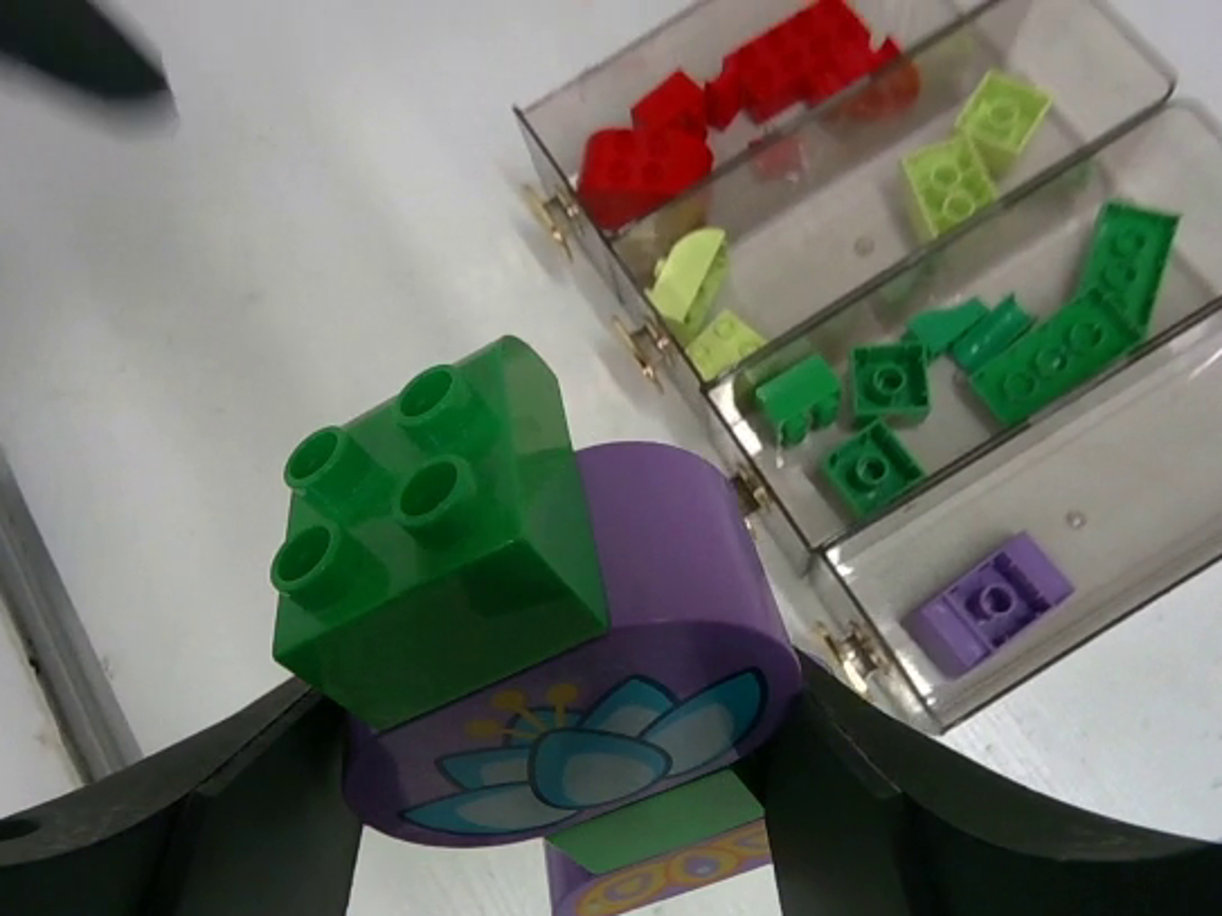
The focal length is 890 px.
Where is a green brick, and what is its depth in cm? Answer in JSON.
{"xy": [437, 563], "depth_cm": 9.2}
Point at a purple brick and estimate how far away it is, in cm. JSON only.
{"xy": [1007, 595], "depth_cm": 35.8}
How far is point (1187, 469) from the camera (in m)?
0.38
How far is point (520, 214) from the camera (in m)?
0.45
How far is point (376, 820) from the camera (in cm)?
12.6
